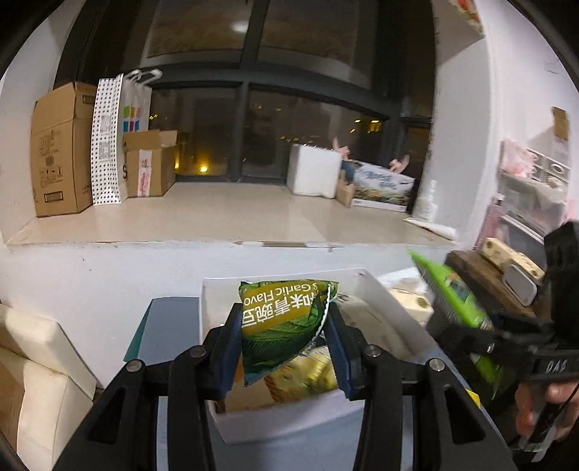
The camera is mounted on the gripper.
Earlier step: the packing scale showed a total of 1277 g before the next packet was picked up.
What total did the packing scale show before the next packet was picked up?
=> 1277 g
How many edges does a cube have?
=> A cube has twelve edges.
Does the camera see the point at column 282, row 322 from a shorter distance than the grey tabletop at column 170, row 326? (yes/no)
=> Yes
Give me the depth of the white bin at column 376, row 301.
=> The white bin at column 376, row 301 sits about 35.7 cm away.
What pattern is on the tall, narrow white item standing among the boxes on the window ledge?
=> It is covered in small dark dots.
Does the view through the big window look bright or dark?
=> Dark
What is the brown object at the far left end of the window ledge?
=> A cardboard box
